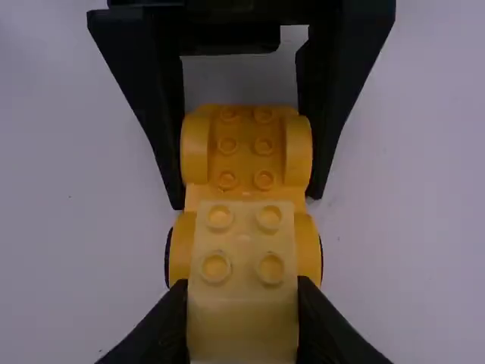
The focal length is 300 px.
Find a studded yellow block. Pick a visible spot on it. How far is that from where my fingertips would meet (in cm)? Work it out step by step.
Where the fingertips would meet: at (245, 294), depth ≈ 9.5 cm
Studded yellow block: at (241, 306), depth ≈ 8.4 cm
Ahead = object depth - fingertip depth = 8.4 - 9.5 = -1.1 cm
Right of the fingertips ≈ -0.1 cm
Down from the fingertips ≈ -0.1 cm
Total distance = √(ahead² + right² + down²) = √((-1.1)² + (-0.1)² + (-0.1)²) = 1.1 cm
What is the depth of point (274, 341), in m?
0.084
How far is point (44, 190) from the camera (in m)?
0.151
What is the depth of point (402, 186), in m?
0.152
